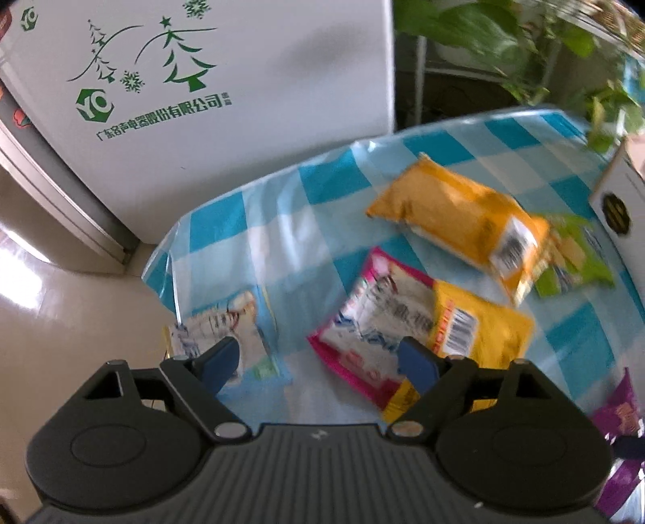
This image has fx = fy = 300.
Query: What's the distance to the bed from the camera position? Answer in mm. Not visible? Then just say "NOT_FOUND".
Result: NOT_FOUND
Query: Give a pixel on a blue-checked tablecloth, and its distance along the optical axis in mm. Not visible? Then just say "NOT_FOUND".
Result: (330, 225), 225 millimeters
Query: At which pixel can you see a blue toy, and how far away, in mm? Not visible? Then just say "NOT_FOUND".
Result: NOT_FOUND
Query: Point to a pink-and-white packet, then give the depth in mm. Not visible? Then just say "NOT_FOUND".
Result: (371, 318), 161 millimeters
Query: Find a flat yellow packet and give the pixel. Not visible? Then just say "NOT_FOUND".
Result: (483, 330)
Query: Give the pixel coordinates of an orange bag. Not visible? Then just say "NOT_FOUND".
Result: (459, 218)
